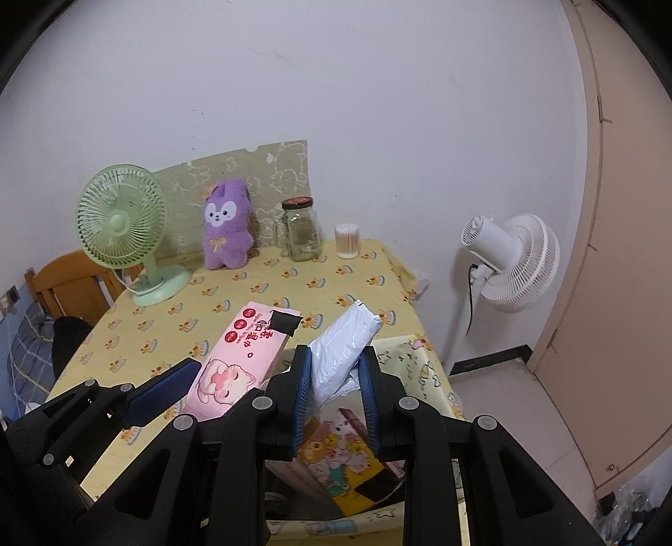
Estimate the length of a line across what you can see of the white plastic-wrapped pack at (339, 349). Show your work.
Real size ≈ 5.5 cm
Endpoints: (316, 408), (359, 300)
Size in pixels = √((359 − 316)² + (408 − 300)²) = 116 px
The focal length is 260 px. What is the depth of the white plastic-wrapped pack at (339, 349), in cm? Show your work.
Distance = focal length × real size ÷ size in pixels = 260 × 5.5 ÷ 116 = 12.3 cm
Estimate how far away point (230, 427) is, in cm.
6.6
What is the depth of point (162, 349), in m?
0.37
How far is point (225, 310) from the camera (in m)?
0.46
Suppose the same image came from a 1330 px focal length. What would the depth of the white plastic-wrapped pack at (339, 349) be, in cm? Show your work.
Distance = focal length × real size ÷ size in pixels = 1330 × 5.5 ÷ 116 = 63.1 cm
